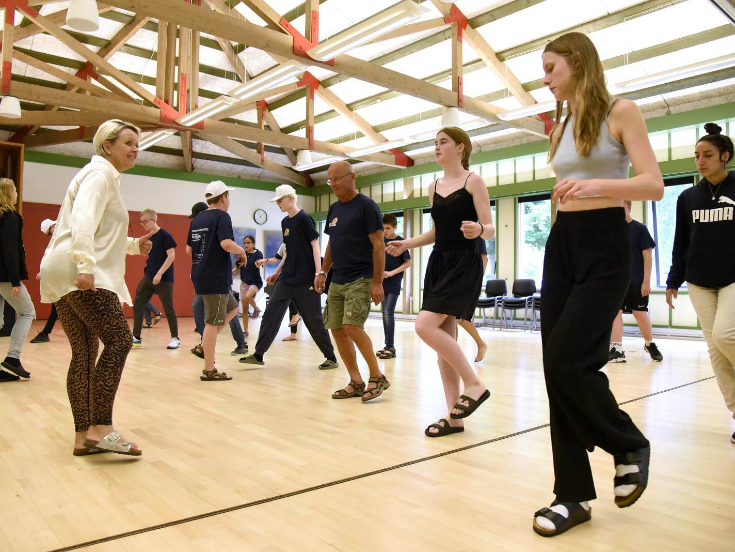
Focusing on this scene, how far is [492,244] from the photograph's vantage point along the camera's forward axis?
13.0 meters

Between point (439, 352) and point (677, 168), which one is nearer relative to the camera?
point (439, 352)

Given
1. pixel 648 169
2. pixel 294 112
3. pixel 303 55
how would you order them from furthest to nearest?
1. pixel 294 112
2. pixel 303 55
3. pixel 648 169

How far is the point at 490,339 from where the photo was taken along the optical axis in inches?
328

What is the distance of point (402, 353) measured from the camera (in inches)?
245

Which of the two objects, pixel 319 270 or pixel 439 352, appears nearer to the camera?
pixel 439 352

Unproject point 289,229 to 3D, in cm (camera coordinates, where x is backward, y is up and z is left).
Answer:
(-462, 38, 64)

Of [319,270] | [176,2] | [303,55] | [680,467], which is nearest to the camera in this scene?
[680,467]

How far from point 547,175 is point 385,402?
9.47m

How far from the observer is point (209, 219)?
4.44 meters

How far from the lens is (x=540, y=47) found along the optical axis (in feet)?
31.5

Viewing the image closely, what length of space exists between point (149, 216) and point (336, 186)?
296cm

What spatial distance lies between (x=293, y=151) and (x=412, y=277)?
17.0 feet

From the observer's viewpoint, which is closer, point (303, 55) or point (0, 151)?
point (303, 55)

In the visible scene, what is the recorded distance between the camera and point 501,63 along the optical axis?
33.3 feet

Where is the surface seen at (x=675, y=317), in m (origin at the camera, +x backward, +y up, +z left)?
(-9.96, -0.72, -5.38)

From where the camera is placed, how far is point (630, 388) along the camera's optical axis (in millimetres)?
4054

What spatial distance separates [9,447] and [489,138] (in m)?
11.7

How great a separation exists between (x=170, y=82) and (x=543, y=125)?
726 centimetres

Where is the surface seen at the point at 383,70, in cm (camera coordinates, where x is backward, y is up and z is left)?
(-851, 309, -23)

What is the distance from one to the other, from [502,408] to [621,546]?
1.85 meters

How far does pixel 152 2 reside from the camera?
20.2 feet

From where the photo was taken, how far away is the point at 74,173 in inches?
500
